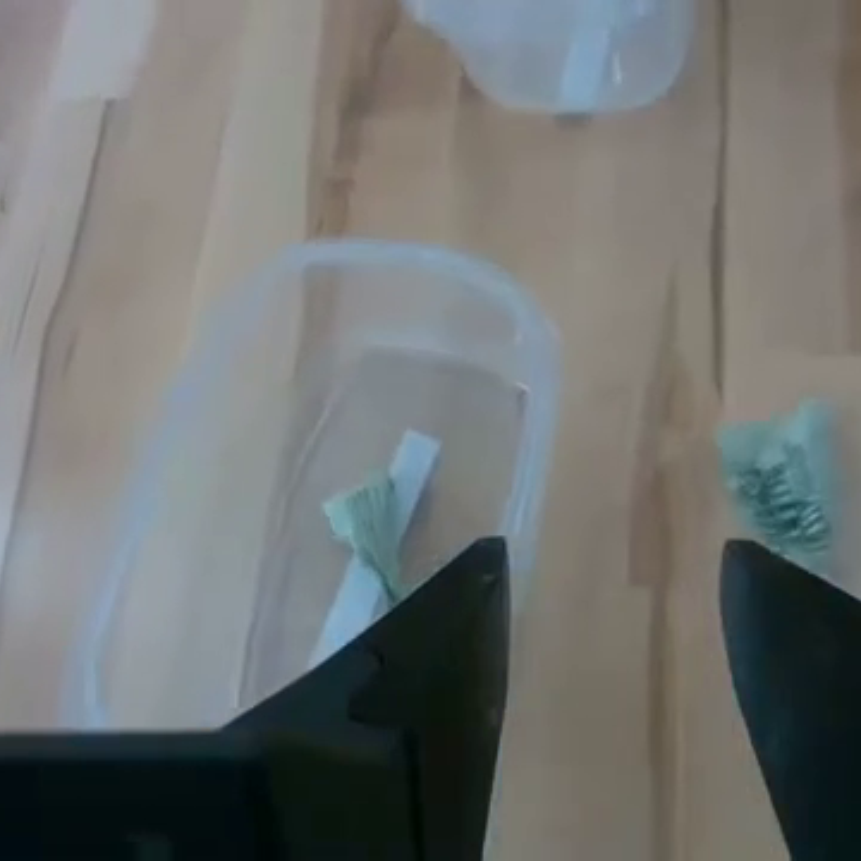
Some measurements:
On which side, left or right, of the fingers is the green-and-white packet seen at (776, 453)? right
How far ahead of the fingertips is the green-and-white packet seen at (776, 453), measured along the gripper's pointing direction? approx. 8.6 cm
